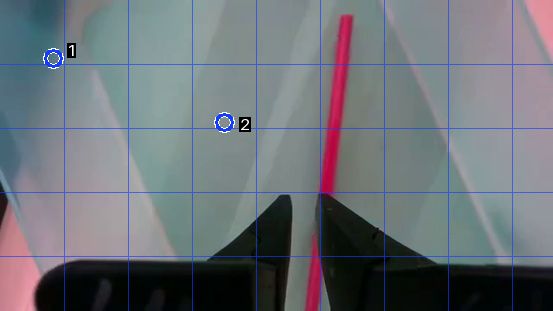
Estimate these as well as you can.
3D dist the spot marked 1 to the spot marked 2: 11.9 centimetres
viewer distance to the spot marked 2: 16.3 centimetres
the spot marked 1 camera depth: 17.5 centimetres
